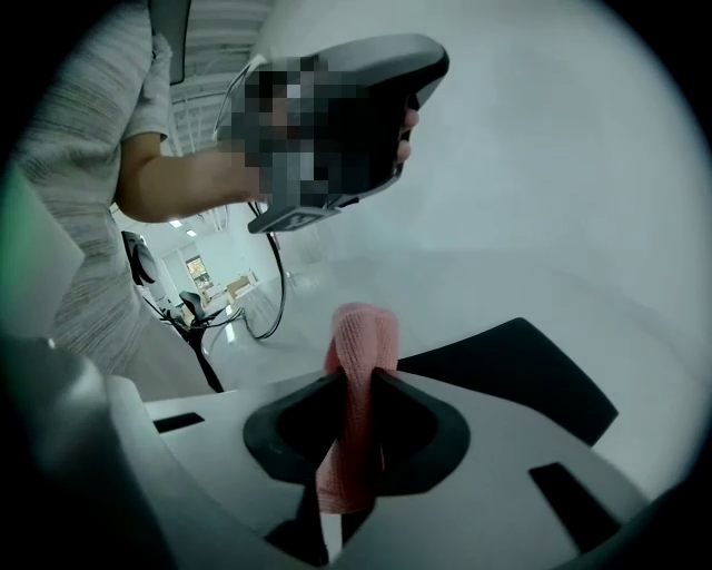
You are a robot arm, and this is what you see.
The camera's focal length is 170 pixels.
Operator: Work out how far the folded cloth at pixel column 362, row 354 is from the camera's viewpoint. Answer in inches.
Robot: Roughly 3.9 in from the viewpoint.
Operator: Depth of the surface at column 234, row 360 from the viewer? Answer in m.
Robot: Approximately 0.269 m.
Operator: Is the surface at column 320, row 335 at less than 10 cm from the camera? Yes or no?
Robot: No.
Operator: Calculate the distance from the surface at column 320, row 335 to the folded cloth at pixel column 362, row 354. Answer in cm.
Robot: Straight line: 19.9 cm.
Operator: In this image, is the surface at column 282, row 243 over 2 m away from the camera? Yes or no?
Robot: No.
